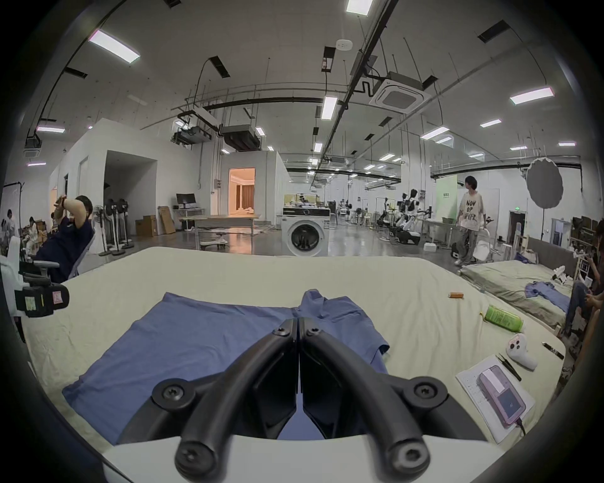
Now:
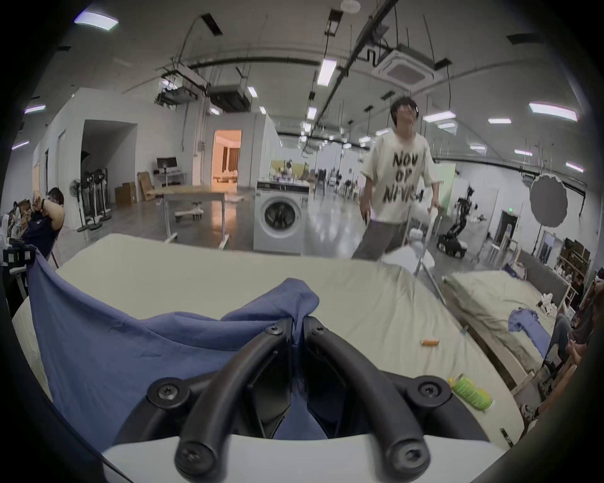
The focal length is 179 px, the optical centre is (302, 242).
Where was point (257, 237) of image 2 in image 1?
hidden
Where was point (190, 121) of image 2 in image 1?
[205, 160]
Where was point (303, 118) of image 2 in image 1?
[309, 153]
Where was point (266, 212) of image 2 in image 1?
[292, 235]
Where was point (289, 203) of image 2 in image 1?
[313, 225]
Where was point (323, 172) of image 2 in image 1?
[332, 203]
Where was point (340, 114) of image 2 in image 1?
[344, 145]
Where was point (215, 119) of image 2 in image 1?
[228, 158]
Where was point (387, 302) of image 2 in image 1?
[414, 277]
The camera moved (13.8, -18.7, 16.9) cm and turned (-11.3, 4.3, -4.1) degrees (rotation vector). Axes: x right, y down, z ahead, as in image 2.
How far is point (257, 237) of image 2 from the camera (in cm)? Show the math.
In image 1: hidden, so can't triangulate
Estimated depth ≈ 208.2 cm
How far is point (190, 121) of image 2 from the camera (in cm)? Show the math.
In image 1: (205, 160)
Lens distortion: too large to triangulate
Estimated depth ≈ 462.9 cm
